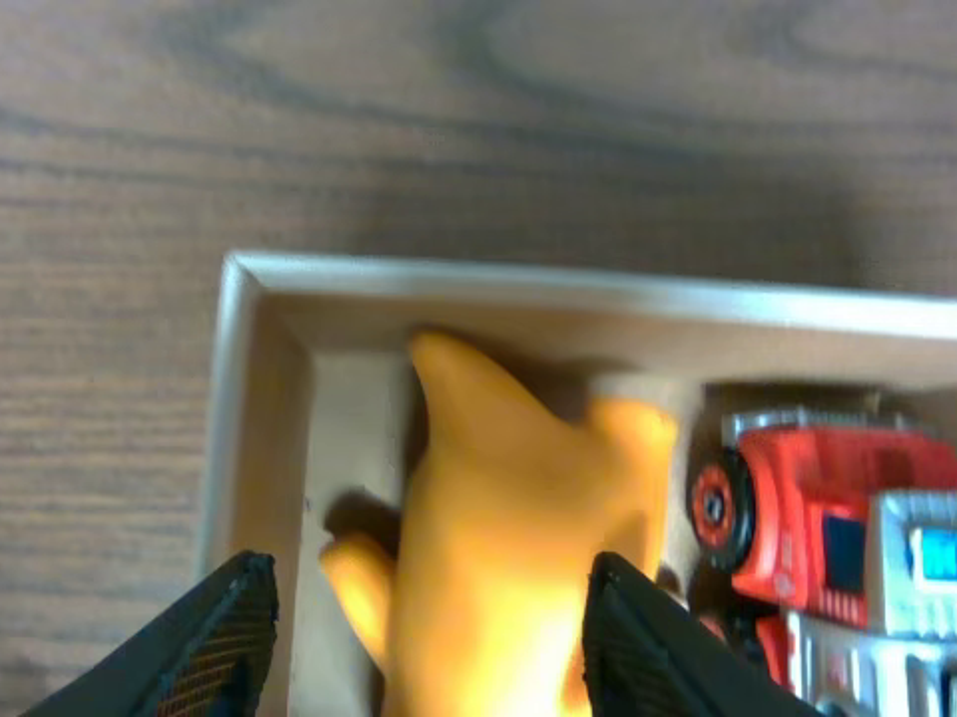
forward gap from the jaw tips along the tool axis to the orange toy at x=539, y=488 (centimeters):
3.9
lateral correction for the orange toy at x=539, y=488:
right
